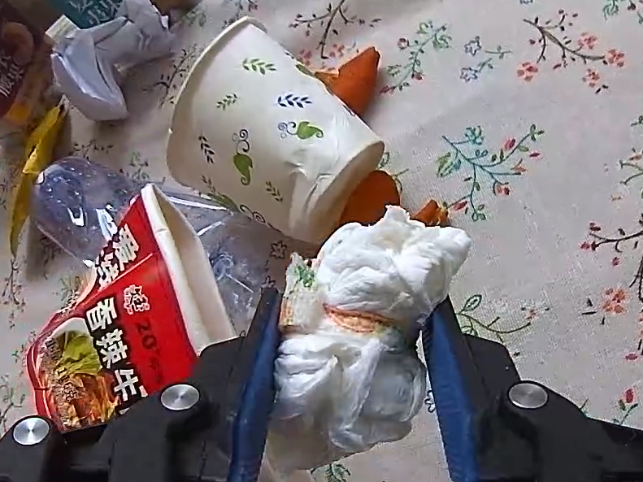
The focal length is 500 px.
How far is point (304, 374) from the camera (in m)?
0.098
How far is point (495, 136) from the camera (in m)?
0.223
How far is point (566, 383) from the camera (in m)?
0.164
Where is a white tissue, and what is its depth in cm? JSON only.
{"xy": [349, 377], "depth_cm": 9.9}
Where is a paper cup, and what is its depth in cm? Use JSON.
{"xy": [259, 135], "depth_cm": 19.4}
